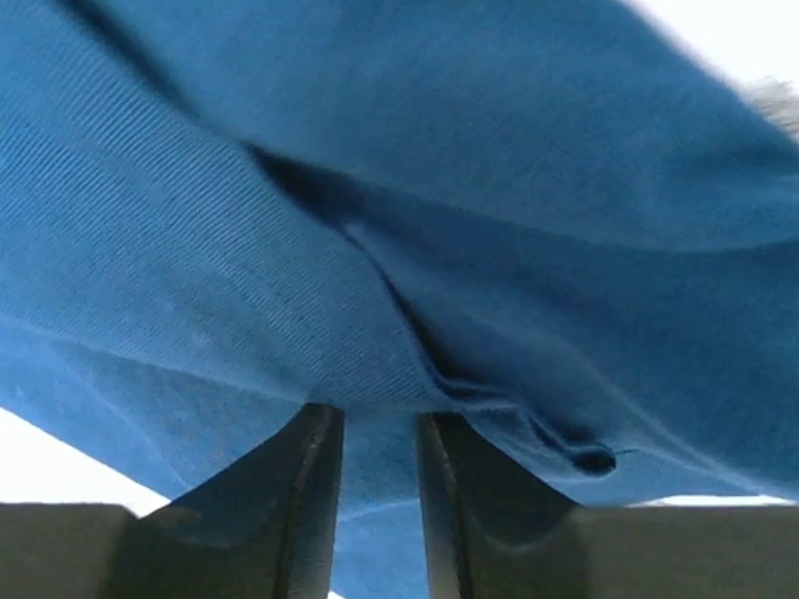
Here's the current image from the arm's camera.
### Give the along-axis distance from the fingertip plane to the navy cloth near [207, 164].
Around 0.2in

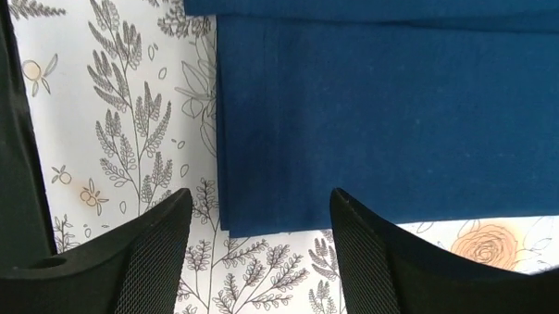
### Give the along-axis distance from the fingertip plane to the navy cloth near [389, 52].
Around 2.4in

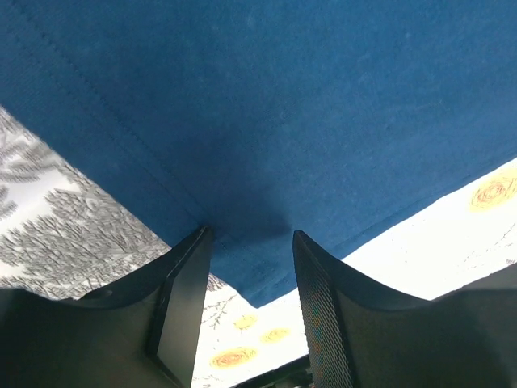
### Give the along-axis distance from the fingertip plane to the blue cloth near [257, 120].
Around 0.7in

